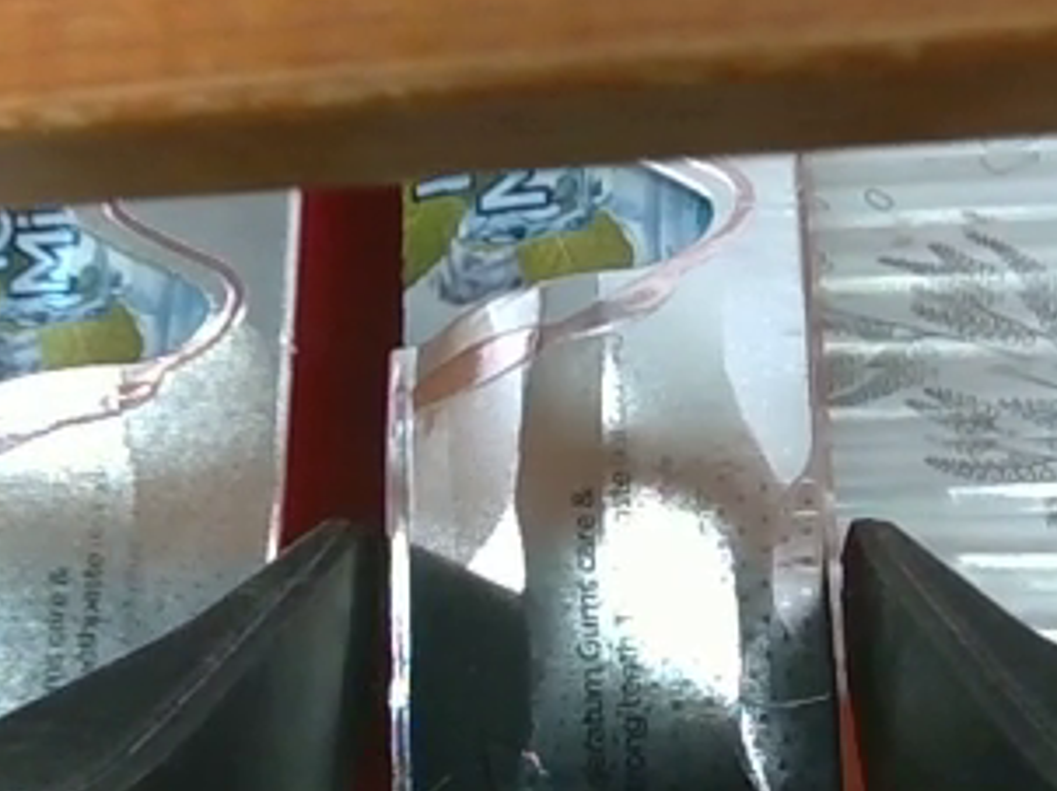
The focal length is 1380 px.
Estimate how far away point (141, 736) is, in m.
0.088
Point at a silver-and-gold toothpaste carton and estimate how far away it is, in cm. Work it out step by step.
Position in the image: (610, 635)
Endpoints: (392, 537), (823, 517)
Size in the image = √((823 − 392)² + (537 − 517)²) = 431 px
Actual size ≈ 4.2 cm
Distance from the camera = focal length × actual size ÷ size in the image = 1380 × 4.2 ÷ 431 = 13.4 cm
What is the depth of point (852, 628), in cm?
14.3
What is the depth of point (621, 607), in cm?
13.3
